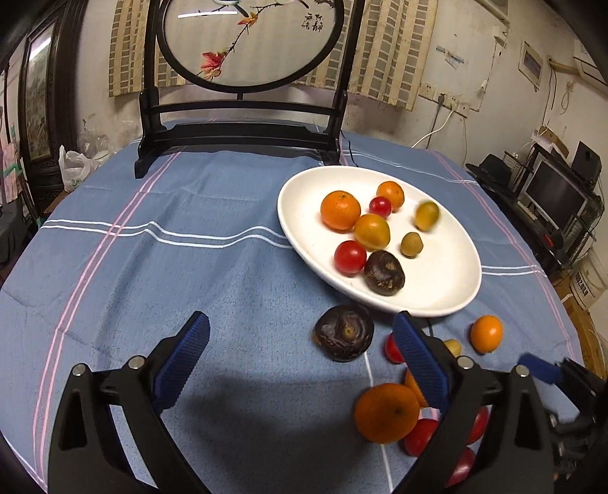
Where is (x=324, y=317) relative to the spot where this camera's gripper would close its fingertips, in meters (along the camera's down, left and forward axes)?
(0.014, -0.018, 0.035)

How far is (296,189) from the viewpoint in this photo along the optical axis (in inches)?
10.91

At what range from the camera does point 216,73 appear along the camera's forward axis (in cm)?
27.9

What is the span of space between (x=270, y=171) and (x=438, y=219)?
0.26 m

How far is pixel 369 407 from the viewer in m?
0.12

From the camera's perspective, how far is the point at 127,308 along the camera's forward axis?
0.507ft

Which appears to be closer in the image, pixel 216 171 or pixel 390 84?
pixel 216 171

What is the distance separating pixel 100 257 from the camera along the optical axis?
0.603 feet

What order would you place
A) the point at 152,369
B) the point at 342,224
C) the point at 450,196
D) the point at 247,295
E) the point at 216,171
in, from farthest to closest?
the point at 450,196, the point at 216,171, the point at 342,224, the point at 247,295, the point at 152,369

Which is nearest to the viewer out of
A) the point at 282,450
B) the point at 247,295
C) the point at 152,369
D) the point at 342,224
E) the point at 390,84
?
the point at 152,369

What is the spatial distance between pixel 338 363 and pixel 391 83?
1.04 m

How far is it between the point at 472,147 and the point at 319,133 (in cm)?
121.8

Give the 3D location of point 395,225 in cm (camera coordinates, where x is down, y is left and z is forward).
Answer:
(-3.3, -12.7, 29.5)

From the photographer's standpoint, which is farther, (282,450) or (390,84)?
(390,84)

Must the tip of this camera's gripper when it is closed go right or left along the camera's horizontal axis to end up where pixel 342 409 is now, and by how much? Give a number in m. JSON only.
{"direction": "right", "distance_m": 0.030}

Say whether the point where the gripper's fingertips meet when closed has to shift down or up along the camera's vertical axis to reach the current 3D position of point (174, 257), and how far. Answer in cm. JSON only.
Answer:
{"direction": "up", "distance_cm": 2.7}

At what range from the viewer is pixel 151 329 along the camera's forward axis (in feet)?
0.49

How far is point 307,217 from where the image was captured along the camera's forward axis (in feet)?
0.88

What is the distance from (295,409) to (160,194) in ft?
0.99

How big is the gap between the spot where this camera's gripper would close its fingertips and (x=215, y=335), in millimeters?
75

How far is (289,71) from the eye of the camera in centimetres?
30.1

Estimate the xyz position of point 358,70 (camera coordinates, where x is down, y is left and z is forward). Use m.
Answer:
(-0.763, -0.248, 0.755)

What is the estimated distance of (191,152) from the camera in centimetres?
37.4

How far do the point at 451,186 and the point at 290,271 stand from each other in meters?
0.48

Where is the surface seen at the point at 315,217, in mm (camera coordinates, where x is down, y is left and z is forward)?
(-38, -17, 271)

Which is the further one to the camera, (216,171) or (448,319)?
(216,171)

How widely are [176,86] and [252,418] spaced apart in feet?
4.03
